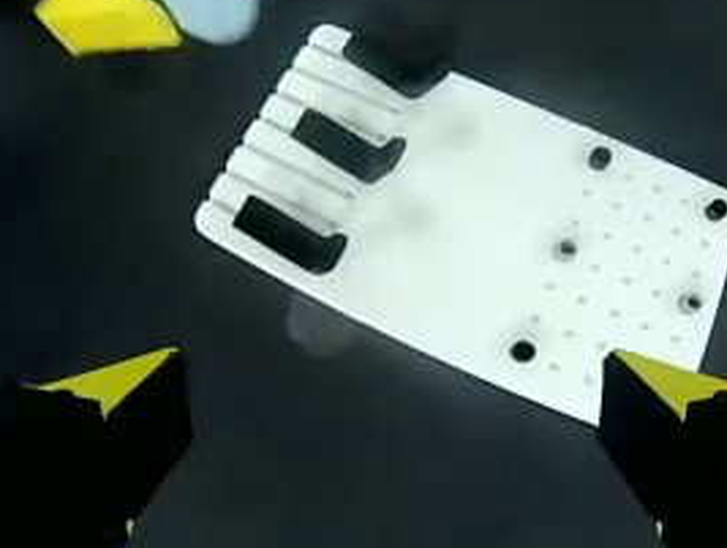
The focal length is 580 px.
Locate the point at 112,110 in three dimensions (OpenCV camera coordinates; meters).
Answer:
(-0.175, -0.105, 0.359)

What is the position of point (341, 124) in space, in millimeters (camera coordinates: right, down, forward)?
(-14, -89, 335)

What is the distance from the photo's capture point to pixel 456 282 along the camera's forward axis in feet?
1.007

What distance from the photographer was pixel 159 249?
33.3 centimetres

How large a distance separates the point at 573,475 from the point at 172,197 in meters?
0.280

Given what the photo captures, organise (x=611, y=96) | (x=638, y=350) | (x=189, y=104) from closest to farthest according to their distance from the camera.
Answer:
(x=638, y=350)
(x=611, y=96)
(x=189, y=104)

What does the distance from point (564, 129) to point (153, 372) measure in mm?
290

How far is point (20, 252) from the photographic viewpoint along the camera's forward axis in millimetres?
341

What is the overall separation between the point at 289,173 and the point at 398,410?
0.482 ft

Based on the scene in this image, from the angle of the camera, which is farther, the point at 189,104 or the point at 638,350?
the point at 189,104

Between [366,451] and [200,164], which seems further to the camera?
[200,164]

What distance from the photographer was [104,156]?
1.152 ft

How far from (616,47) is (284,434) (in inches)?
12.48

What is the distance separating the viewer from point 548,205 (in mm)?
310

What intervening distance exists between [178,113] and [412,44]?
0.525 ft

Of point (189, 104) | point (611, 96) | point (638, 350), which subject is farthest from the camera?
point (189, 104)

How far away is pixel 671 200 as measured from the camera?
302mm

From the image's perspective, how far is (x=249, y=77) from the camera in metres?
0.356

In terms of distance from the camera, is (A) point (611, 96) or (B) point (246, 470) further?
(A) point (611, 96)

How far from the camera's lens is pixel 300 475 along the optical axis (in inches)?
11.81

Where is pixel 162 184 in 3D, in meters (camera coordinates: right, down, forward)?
(-0.126, -0.052, 0.343)

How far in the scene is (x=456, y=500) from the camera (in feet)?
0.943

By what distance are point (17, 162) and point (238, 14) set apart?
0.990ft
